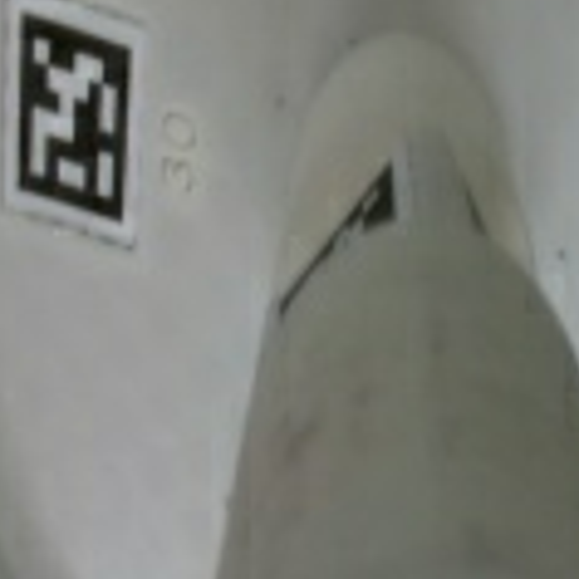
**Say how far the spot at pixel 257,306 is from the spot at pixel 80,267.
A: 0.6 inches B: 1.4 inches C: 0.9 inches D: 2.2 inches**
B

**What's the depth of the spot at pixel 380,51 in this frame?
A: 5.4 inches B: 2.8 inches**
A

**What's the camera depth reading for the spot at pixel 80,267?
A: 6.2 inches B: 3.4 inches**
A

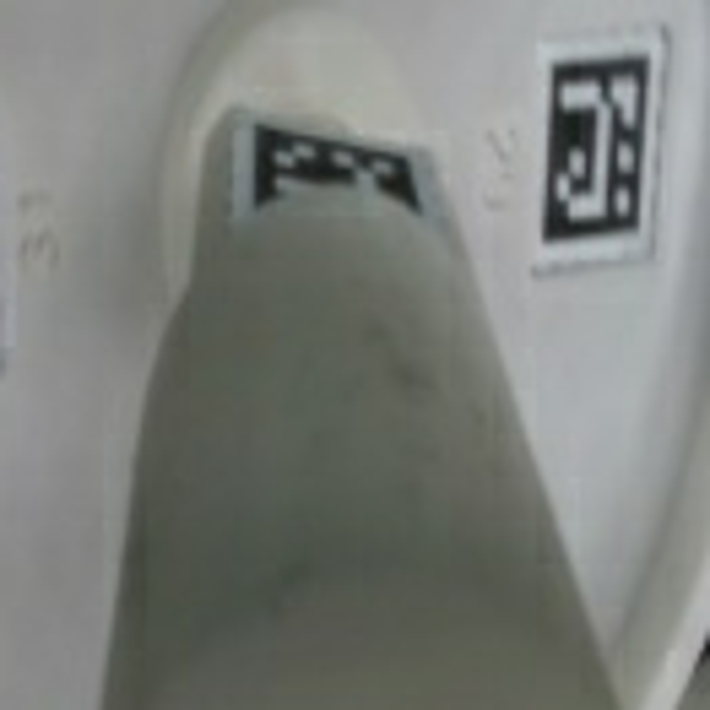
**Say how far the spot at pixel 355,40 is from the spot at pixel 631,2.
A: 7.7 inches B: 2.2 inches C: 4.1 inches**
B

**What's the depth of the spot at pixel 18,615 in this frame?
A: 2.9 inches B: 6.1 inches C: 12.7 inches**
B

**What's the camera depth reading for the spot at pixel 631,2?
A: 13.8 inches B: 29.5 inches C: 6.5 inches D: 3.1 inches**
C

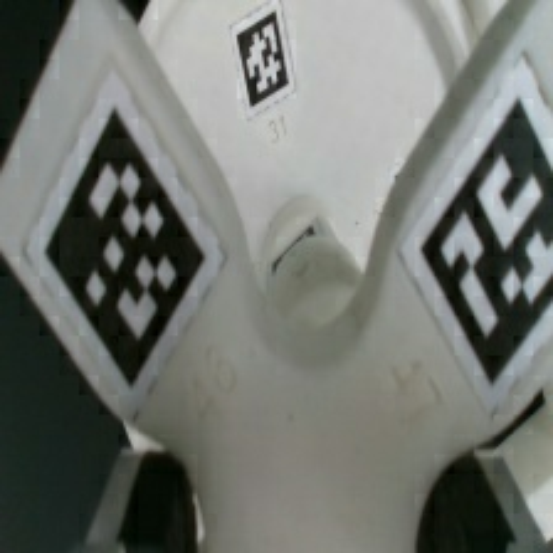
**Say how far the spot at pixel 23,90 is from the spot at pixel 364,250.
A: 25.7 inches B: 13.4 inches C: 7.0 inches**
C

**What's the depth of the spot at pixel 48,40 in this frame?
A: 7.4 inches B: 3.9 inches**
A

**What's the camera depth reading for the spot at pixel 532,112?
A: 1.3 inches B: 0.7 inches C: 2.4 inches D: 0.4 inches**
C

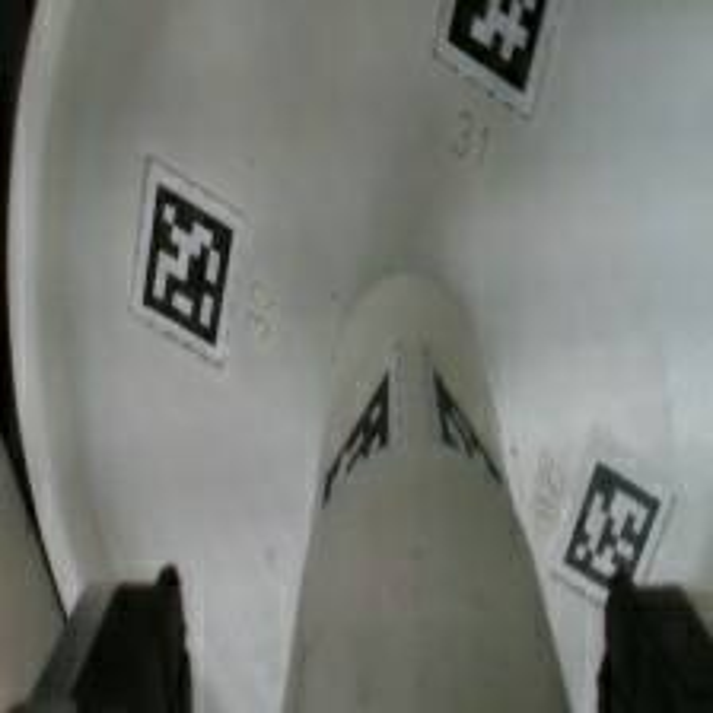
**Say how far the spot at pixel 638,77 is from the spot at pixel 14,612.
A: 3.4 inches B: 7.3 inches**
B

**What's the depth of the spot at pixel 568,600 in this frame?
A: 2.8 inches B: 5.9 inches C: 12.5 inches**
B

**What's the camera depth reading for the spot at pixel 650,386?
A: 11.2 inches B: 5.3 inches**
B

